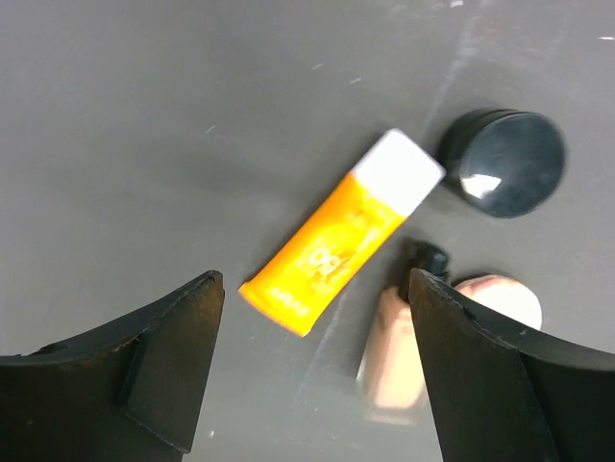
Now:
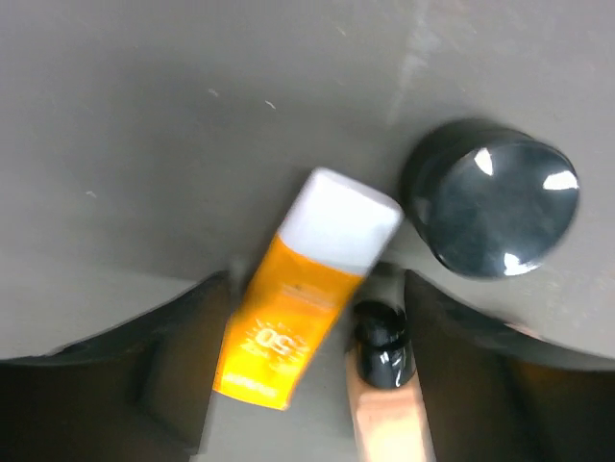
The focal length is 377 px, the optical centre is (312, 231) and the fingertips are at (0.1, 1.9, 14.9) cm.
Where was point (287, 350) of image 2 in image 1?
[332, 271]
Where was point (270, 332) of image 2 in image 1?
[323, 252]
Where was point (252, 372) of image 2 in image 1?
[295, 288]
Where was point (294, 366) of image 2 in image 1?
[332, 286]
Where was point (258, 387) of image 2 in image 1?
[294, 305]
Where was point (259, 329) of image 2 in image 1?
[316, 248]
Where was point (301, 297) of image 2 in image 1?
[356, 225]
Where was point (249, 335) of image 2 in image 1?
[305, 253]
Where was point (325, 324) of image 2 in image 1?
[369, 252]
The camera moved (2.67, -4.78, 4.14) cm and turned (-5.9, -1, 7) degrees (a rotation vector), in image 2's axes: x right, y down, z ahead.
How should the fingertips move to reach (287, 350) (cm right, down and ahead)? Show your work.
Same point in image 1: (332, 271)
Lens distortion: small
Corrected for the turn = (332, 271) rotated by (5.9, 1, -7) degrees = (341, 229)
Parallax in y = 229 - 350 = -121 px
Pixels from centre = 229 - 231 = -2 px
Depth = (focal length * move down - pixels from centre * move ahead) / parallax = (377 * (-4.78) - (-2) * 4.14) / (-121) = (-1802.06 - (-8.28)) / (-121) = -1793.78 / (-121) = 14.8 cm
Right of the camera = (x - centre x) * depth / focal length = (287 - 312) * 14.8 / 377 = -1.0 cm
Down from the camera = (y - centre y) * depth / focal length = (350 - 231) * 14.8 / 377 = 4.7 cm
Offset = (right, down, depth) - fingertips = (-1.0, 4.7, 14.8) - (0.1, 1.9, 14.9) = (-1.1, 2.8, -0.1) cm
Between the fingers? maybe
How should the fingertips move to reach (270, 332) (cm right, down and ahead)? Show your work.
Same point in image 1: (323, 252)
Lens distortion: small
Corrected for the turn = (323, 252) rotated by (5.9, 1, -7) degrees = (330, 211)
Parallax in y = 211 - 332 = -121 px
Pixels from centre = 211 - 231 = -20 px
Depth = (focal length * move down - pixels from centre * move ahead) / parallax = (377 * (-4.78) - (-20) * 4.14) / (-121) = (-1802.06 - (-82.8)) / (-121) = -1719.26 / (-121) = 14.2 cm
Right of the camera = (x - centre x) * depth / focal length = (270 - 312) * 14.2 / 377 = -1.6 cm
Down from the camera = (y - centre y) * depth / focal length = (332 - 231) * 14.2 / 377 = 3.8 cm
Offset = (right, down, depth) - fingertips = (-1.6, 3.8, 14.2) - (0.1, 1.9, 14.9) = (-1.7, 1.9, -0.7) cm
Between the fingers? yes
